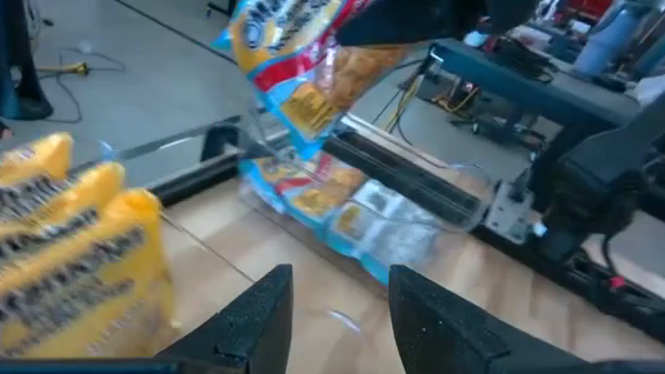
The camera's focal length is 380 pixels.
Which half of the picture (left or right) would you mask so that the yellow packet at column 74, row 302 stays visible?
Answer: Right.
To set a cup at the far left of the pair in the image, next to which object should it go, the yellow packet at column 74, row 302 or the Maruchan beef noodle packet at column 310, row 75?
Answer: The yellow packet.
